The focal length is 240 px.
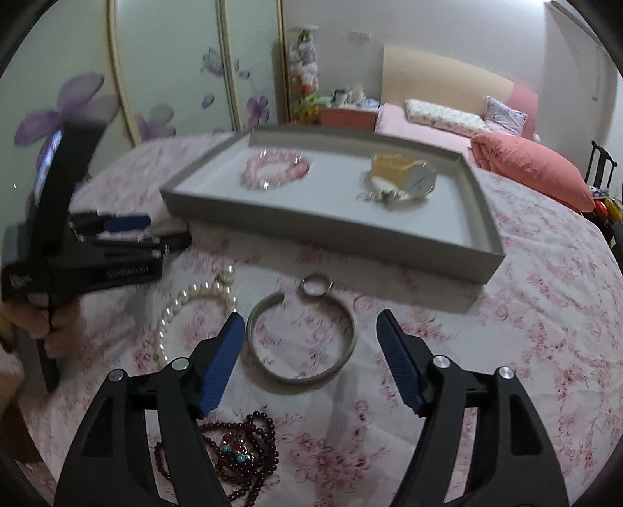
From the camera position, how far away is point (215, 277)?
0.178 m

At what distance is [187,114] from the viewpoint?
1.017 m

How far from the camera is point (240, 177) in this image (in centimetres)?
28.5

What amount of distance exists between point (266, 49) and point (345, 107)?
0.833 m

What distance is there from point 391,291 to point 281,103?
7.417ft

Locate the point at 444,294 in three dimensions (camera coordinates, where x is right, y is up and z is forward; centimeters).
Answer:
(9.9, -3.0, 15.8)

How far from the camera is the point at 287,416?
109mm

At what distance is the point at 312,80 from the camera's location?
1648mm

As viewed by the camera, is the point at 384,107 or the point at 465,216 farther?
the point at 384,107

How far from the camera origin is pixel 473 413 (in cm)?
9.6

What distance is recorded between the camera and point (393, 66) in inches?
56.95

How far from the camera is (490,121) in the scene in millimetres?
1331

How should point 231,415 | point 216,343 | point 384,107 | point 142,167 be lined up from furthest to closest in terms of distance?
point 384,107 > point 142,167 > point 231,415 > point 216,343

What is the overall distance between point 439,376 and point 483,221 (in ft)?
0.605

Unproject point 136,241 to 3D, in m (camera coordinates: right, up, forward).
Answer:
(-0.124, 0.009, 0.137)

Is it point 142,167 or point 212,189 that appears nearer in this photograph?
point 212,189

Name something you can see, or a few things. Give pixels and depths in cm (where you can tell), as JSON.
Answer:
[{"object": "white pearl string", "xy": [194, 308]}, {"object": "small silver ring", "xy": [315, 286]}, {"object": "wider silver cuff", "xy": [301, 343], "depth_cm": 14.0}]

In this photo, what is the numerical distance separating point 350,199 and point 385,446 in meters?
0.215
